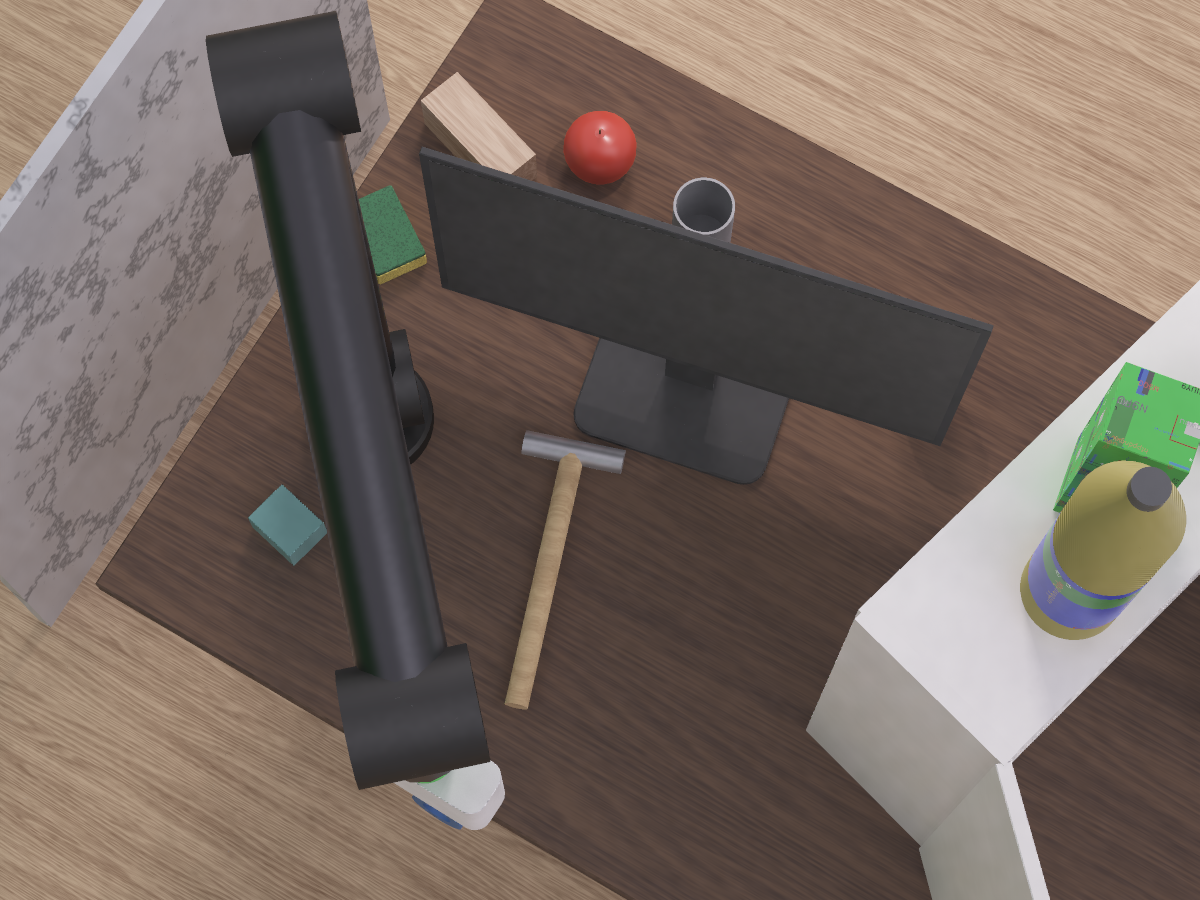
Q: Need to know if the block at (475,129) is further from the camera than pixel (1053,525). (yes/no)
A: Yes.
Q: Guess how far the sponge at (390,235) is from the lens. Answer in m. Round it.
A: 2.7 meters.
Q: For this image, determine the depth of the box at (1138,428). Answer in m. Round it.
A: 1.9 meters.
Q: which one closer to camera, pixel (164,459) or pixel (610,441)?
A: Pixel (610,441).
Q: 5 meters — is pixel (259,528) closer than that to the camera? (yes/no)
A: Yes.
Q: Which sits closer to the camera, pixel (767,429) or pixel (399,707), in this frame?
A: Pixel (399,707).
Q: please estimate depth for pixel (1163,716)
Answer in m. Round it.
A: 2.5 meters.
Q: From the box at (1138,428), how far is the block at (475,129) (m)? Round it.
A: 1.0 meters.
